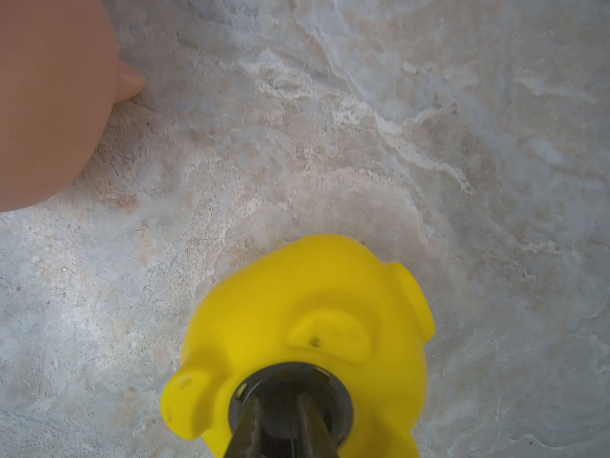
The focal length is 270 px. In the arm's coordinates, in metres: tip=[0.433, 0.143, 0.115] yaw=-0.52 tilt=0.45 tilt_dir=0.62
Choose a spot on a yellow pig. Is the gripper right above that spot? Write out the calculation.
Yellow pig: at (281, 299)
Going straight down, the gripper lands at: (252, 320)
Error right in the picture: about 0.002 m
Error up in the picture: about 0.035 m
Picture right, in the arm's axes = (cos(yaw), sin(yaw)) = (cos(-0.52), sin(-0.52)) = (0.868, -0.497)
Picture up, in the arm's axes = (-sin(yaw), cos(yaw)) = (0.497, 0.868)
Move = error right * picture right + error up * picture up = 0.002 * (0.868, -0.497) + 0.035 * (0.497, 0.868) = (0.019, 0.029) m
Target = tip + move = (0.433, 0.143) + (0.019, 0.029) = (0.452, 0.172) m
Length of the move = sqrt(0.019^2 + 0.029^2) = 0.035 m
Lined up (within 0.02 m)? 0.035 >= 0.02, so no
